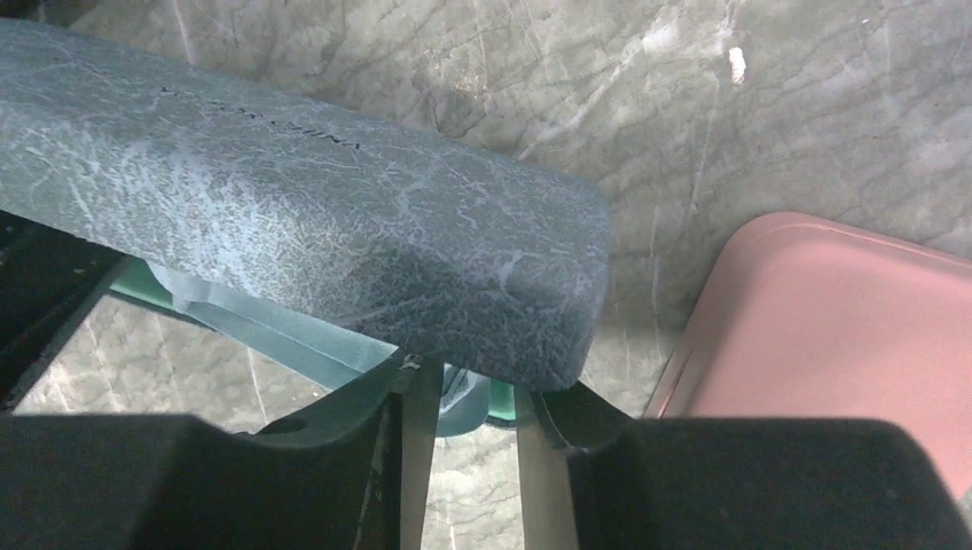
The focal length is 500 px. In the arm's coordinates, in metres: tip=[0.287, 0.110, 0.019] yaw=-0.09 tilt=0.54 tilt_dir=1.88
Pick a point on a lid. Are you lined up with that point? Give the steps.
Lid: pixel (285, 218)
Going straight down, the gripper lands at: (486, 315)
Offset right in the image: about -0.006 m
Offset up in the image: about 0.055 m
Image right, in the arm's axes = (cos(yaw), sin(yaw)) = (cos(-0.09), sin(-0.09)) = (0.996, -0.090)
Image up, in the arm's axes = (-sin(yaw), cos(yaw)) = (0.090, 0.996)
Move = offset right * image right + offset up * image up = -0.006 * (0.996, -0.090) + 0.055 * (0.090, 0.996) = (-0.001, 0.055) m
Target = tip + move = (0.287, 0.110) + (-0.001, 0.055) = (0.286, 0.165) m
Length of the move = sqrt((-0.001)^2 + 0.055^2) = 0.055 m
Lined up (within 0.02 m)? 0.055 >= 0.02, so no
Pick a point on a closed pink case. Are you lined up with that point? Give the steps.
Closed pink case: pixel (825, 334)
Going straight down, the gripper lands at: (486, 315)
Offset right in the image: about 0.086 m
Offset up in the image: about 0.018 m (measured parallel to the ground, though from here the point appears below the landing spot)
Image right, in the arm's axes = (cos(yaw), sin(yaw)) = (cos(-0.09), sin(-0.09)) = (0.996, -0.090)
Image up, in the arm's axes = (-sin(yaw), cos(yaw)) = (0.090, 0.996)
Move = offset right * image right + offset up * image up = 0.086 * (0.996, -0.090) + 0.018 * (0.090, 0.996) = (0.087, 0.010) m
Target = tip + move = (0.287, 0.110) + (0.087, 0.010) = (0.374, 0.120) m
Length of the move = sqrt(0.087^2 + 0.010^2) = 0.088 m
Lined up (within 0.02 m)? 0.088 >= 0.02, so no
